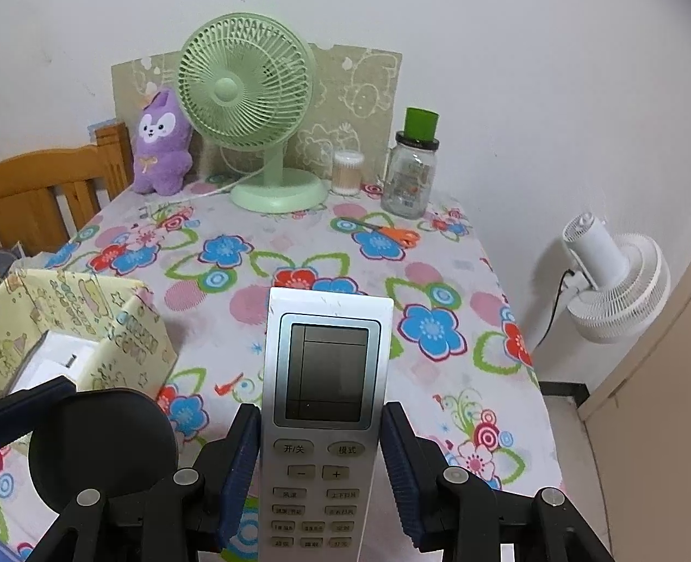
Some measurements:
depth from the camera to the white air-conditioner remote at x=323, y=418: 10.9 cm
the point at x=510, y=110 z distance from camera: 55.6 cm
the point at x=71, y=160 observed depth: 56.3 cm
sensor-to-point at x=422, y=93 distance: 55.7 cm
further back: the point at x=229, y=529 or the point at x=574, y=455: The point at x=574, y=455
